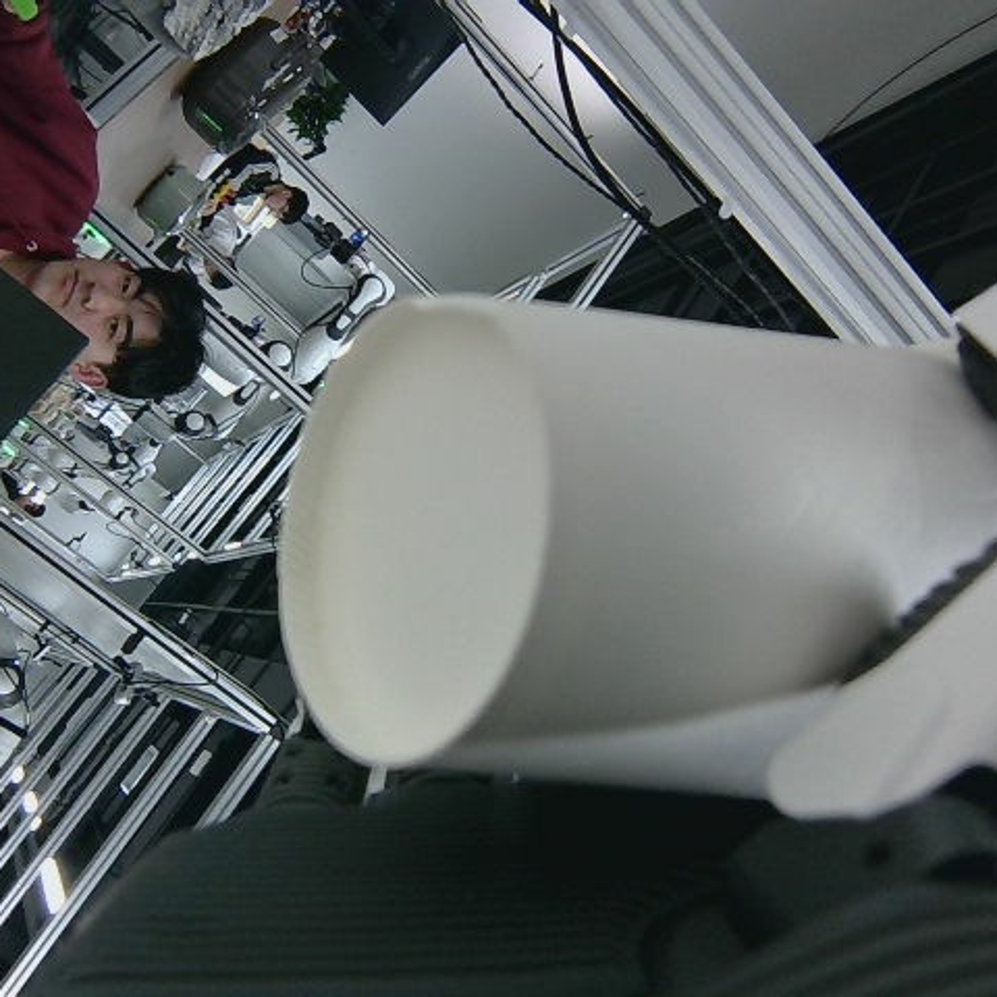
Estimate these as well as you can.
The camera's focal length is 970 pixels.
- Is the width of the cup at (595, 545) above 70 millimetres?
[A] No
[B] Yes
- A
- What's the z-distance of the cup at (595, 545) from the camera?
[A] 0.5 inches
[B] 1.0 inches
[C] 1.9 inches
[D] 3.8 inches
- D
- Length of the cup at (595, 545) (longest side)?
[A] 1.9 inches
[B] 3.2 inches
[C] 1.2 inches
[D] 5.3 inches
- B
